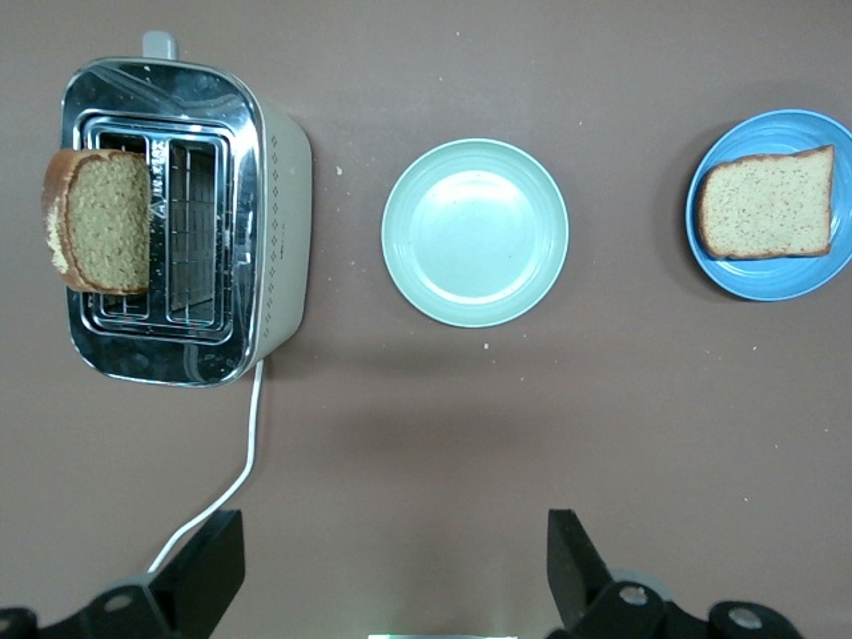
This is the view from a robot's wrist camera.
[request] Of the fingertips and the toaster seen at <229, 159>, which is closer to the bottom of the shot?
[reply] the fingertips
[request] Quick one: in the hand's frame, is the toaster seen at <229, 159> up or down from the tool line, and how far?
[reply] up by 16.7 cm
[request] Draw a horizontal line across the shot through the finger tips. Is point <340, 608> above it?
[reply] no
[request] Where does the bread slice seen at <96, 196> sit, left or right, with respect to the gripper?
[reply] left
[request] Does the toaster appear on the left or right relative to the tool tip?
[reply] left
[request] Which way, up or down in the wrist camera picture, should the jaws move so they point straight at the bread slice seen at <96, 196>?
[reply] up
